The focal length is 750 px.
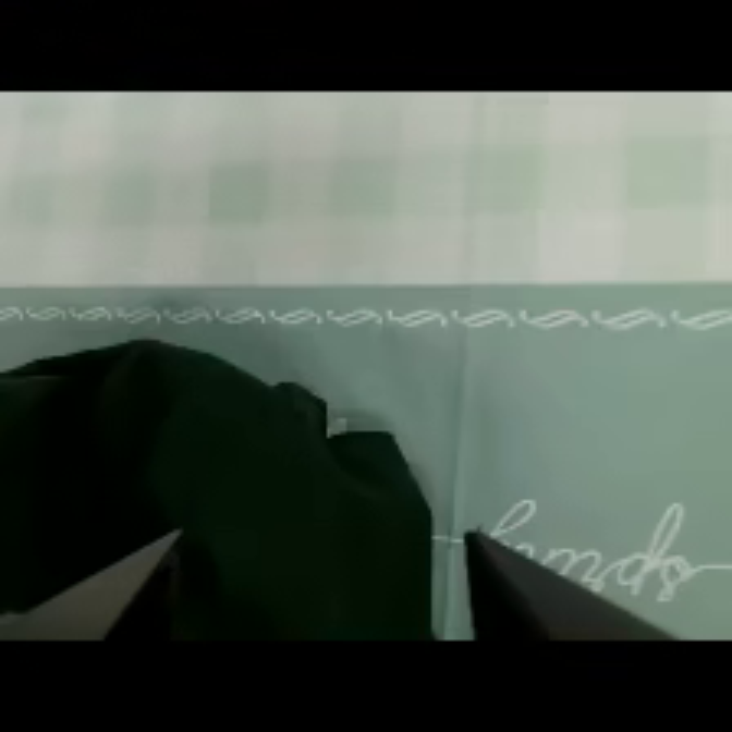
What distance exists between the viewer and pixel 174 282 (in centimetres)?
46.4

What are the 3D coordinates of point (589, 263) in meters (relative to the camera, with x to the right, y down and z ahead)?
(0.137, -0.073, 0.379)

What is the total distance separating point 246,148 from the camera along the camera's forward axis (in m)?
0.46

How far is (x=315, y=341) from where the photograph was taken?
0.42m

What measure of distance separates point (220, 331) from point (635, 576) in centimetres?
25.9

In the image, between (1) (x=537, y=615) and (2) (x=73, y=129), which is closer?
(1) (x=537, y=615)

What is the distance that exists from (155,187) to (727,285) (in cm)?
33.4

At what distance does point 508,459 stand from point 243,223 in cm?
21.2

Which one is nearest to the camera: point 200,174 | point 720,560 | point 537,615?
point 537,615

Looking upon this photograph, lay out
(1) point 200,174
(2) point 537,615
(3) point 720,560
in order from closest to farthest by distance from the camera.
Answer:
1. (2) point 537,615
2. (3) point 720,560
3. (1) point 200,174

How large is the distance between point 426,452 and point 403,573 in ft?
0.22

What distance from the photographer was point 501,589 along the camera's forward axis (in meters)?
0.17

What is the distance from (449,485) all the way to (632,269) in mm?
140

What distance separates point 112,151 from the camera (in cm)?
49.9

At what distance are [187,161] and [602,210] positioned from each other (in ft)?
0.83

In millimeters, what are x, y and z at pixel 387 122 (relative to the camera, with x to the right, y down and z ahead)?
(40, -165, 435)

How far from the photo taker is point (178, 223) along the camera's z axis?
47.1 cm

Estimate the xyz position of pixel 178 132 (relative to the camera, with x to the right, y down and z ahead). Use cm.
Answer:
(-9.0, -17.8, 48.5)

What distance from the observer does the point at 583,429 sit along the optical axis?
0.36m

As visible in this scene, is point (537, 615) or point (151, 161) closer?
point (537, 615)

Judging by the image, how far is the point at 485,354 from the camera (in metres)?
0.39

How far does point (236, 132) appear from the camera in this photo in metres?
0.47

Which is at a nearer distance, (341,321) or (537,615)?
(537,615)
